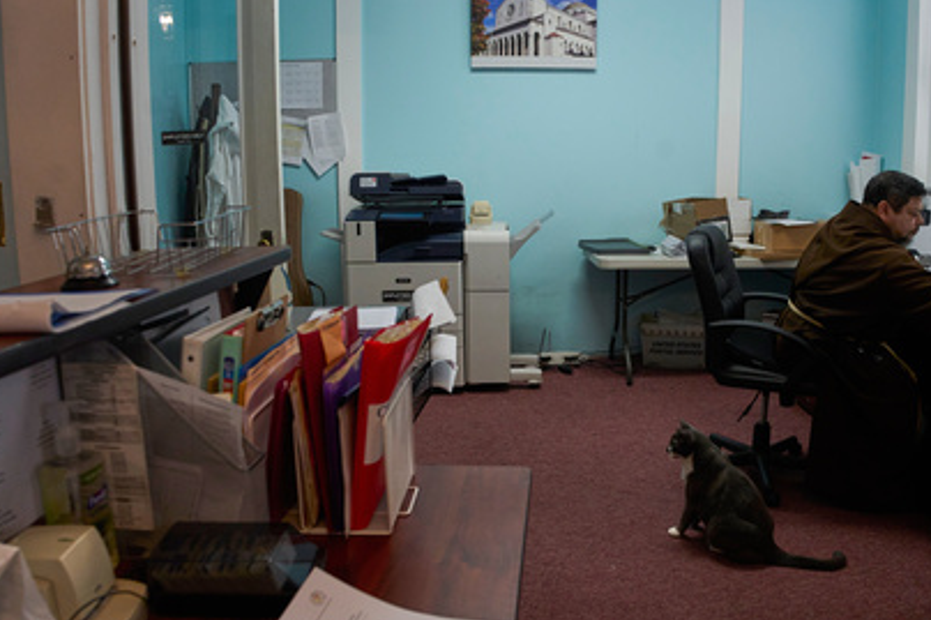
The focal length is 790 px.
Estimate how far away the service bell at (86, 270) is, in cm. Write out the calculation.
Opposite edges: (61, 286), (118, 283)
Physical span ≈ 8.6 cm
Apparent span = sqrt((118 - 61)^2 + (286 - 283)^2) = 57 px
Distance from the camera = focal length * physical span / apparent span = 790 * 8.6 / 57 = 119.2 cm
